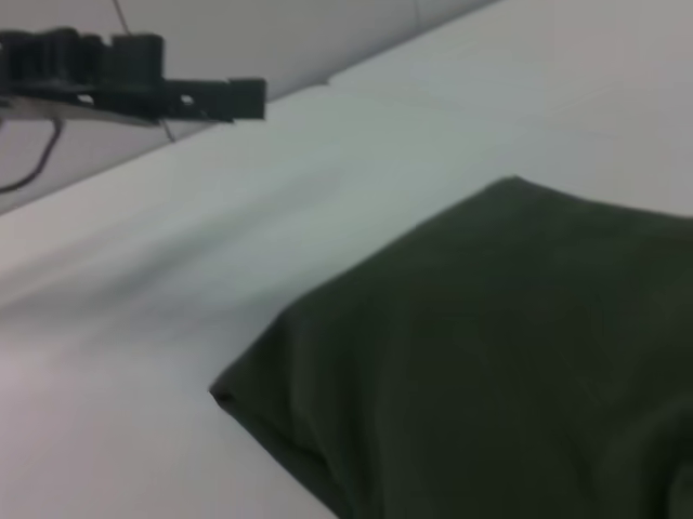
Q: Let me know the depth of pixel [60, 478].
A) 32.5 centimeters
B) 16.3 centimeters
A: A
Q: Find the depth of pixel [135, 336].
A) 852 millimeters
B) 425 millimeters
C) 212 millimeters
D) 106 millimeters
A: B
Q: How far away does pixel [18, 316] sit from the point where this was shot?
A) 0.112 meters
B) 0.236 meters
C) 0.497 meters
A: C
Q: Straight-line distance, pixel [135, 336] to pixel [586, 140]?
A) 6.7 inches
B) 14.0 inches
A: B
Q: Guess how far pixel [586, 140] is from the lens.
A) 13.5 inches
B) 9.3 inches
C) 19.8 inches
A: C
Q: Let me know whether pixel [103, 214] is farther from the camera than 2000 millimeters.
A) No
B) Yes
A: A
